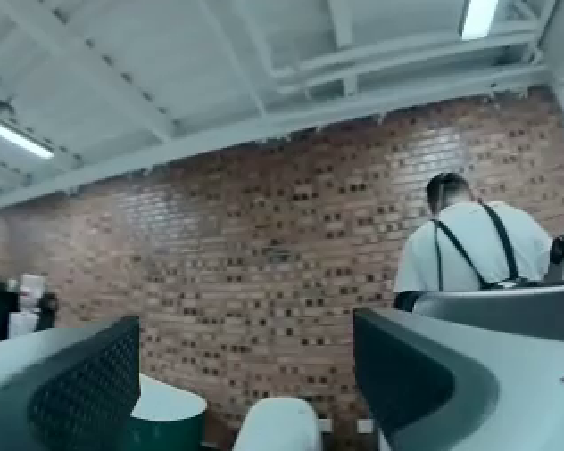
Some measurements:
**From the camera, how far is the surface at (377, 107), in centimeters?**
195.4 cm

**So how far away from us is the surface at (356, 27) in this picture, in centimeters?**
160.8 cm

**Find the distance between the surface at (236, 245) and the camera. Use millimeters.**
2044 mm

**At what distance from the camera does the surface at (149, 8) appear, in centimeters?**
128.3 cm

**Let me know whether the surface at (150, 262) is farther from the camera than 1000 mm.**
yes

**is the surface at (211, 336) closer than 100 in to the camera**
yes

